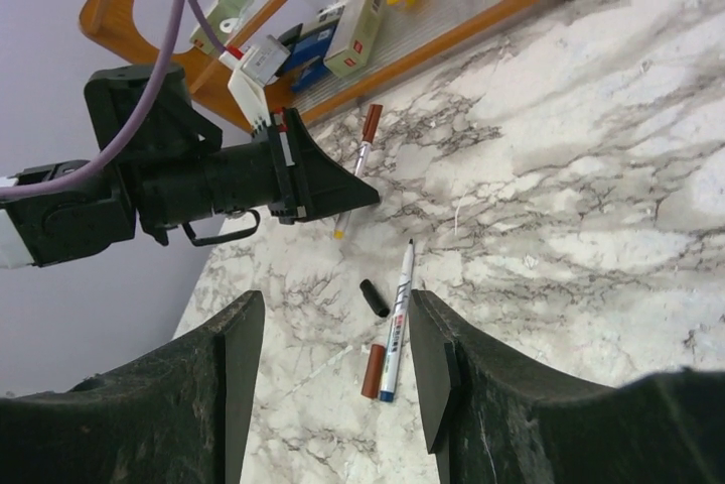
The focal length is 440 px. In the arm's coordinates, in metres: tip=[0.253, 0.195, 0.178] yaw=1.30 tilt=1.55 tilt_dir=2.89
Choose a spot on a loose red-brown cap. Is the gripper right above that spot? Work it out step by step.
Loose red-brown cap: pixel (372, 370)
Going straight down, the gripper lands at: (555, 403)
Gap right in the image ≈ -0.133 m
Gap up in the image ≈ 0.058 m
Image right, in the arm's axes = (cos(yaw), sin(yaw)) = (cos(1.30), sin(1.30)) = (0.267, 0.964)
Image up, in the arm's axes = (-sin(yaw), cos(yaw)) = (-0.964, 0.267)
Move = gap right × image right + gap up × image up = -0.133 × (0.267, 0.964) + 0.058 × (-0.964, 0.267) = (-0.091, -0.113) m
Goal = tip + move = (0.253, 0.195) + (-0.091, -0.113) = (0.162, 0.082) m
Length of the move = √((-0.091)² + (-0.113)²) = 0.145 m
Lined up (within 0.02 m)? 0.145 ≥ 0.02, so no
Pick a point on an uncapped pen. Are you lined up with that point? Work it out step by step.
Uncapped pen: pixel (397, 318)
Going straight down, the gripper lands at: (555, 403)
Gap right in the image ≈ -0.102 m
Gap up in the image ≈ 0.092 m
Image right, in the arm's axes = (cos(yaw), sin(yaw)) = (cos(1.30), sin(1.30)) = (0.267, 0.964)
Image up, in the arm's axes = (-sin(yaw), cos(yaw)) = (-0.964, 0.267)
Move = gap right × image right + gap up × image up = -0.102 × (0.267, 0.964) + 0.092 × (-0.964, 0.267) = (-0.116, -0.074) m
Goal = tip + move = (0.253, 0.195) + (-0.116, -0.074) = (0.137, 0.121) m
Length of the move = √((-0.116)² + (-0.074)²) = 0.138 m
Lined up (within 0.02 m)? 0.138 ≥ 0.02, so no
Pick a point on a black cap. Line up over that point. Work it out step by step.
Black cap: pixel (374, 297)
Going straight down, the gripper lands at: (555, 403)
Gap right in the image ≈ -0.123 m
Gap up in the image ≈ 0.118 m
Image right, in the arm's axes = (cos(yaw), sin(yaw)) = (cos(1.30), sin(1.30)) = (0.267, 0.964)
Image up, in the arm's axes = (-sin(yaw), cos(yaw)) = (-0.964, 0.267)
Move = gap right × image right + gap up × image up = -0.123 × (0.267, 0.964) + 0.118 × (-0.964, 0.267) = (-0.147, -0.087) m
Goal = tip + move = (0.253, 0.195) + (-0.147, -0.087) = (0.106, 0.108) m
Length of the move = √((-0.147)² + (-0.087)²) = 0.171 m
Already lined up (within 0.02 m)? 0.171 ≥ 0.02, so no
